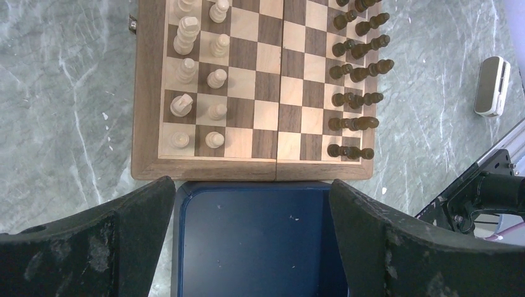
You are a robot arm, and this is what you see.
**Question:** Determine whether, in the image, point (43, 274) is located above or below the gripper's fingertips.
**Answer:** below

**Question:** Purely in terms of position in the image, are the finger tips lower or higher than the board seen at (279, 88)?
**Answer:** lower

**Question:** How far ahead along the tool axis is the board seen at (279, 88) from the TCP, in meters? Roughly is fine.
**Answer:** 0.16

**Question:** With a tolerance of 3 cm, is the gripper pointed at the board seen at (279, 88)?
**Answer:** no

